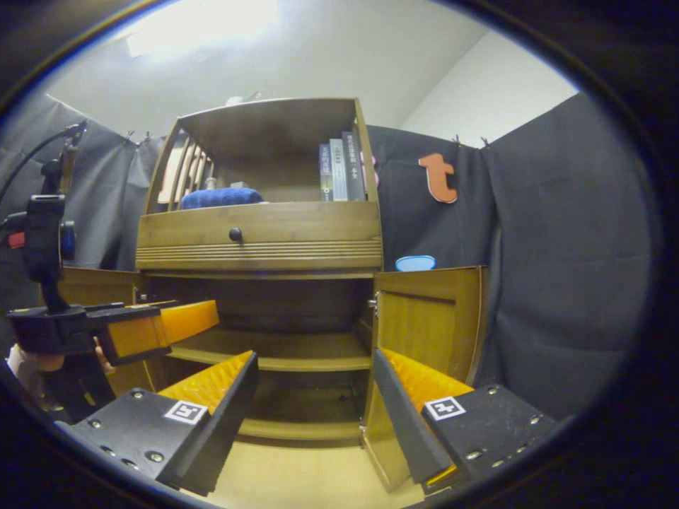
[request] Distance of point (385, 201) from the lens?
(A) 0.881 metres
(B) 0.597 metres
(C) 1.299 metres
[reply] (A)
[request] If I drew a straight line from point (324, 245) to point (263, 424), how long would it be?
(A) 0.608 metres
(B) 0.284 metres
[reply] (A)
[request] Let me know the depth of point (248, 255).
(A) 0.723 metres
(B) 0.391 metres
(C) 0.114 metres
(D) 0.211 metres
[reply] (B)
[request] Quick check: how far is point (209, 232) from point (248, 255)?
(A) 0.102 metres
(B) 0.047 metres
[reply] (A)
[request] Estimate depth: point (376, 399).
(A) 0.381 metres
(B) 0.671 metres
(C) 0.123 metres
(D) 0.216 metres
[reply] (A)
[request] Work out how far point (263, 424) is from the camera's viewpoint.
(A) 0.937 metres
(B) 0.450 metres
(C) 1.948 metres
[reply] (B)
